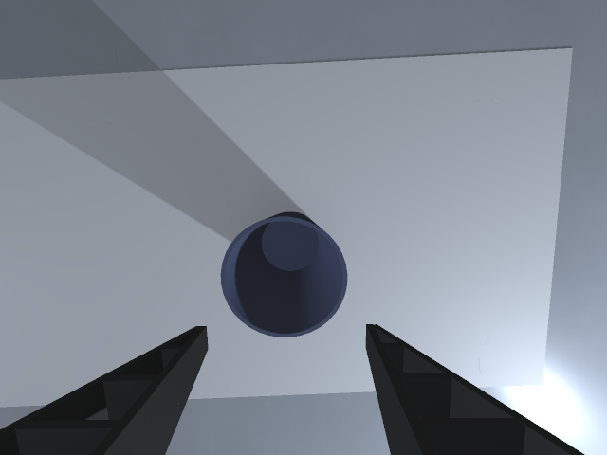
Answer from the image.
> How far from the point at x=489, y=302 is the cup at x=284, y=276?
~21.0cm
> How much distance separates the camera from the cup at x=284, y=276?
~34.4cm
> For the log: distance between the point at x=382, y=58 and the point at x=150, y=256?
~28.7cm
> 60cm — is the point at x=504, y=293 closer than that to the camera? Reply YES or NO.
YES
